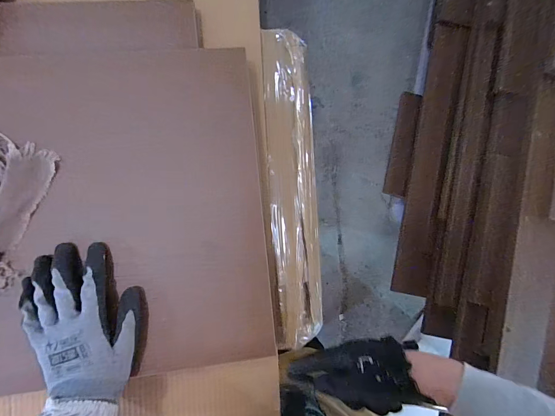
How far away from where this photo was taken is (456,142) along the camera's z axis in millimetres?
689

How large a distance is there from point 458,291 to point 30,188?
2.308 feet

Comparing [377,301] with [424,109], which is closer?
[424,109]

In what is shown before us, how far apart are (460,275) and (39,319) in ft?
2.198

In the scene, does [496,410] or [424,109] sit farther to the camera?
[424,109]

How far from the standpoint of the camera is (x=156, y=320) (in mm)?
352

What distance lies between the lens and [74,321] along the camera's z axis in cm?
31.4

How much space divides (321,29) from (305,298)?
1207 mm

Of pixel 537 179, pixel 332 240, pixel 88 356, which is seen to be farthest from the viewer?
pixel 332 240

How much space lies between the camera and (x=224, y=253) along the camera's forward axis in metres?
0.375

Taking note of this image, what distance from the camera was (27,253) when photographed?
0.339 metres

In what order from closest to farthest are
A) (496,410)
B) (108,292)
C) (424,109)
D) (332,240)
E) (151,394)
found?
(496,410), (108,292), (151,394), (424,109), (332,240)

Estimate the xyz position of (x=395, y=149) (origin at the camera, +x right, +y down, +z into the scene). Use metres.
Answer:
(0.365, -0.181, 0.939)

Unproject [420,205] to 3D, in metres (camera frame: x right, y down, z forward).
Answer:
(0.369, -0.007, 0.785)

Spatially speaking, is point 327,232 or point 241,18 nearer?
point 241,18

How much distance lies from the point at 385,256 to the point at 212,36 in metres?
1.057

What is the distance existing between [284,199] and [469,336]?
43.8 cm

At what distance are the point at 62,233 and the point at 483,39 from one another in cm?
86.9

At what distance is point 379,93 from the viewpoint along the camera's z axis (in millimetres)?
1219

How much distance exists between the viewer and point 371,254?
1.229 meters

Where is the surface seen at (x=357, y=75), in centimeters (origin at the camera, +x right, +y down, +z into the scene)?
(32.0, -53.1, 121.7)

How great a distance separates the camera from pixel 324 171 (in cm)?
124.0

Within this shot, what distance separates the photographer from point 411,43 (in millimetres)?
1123
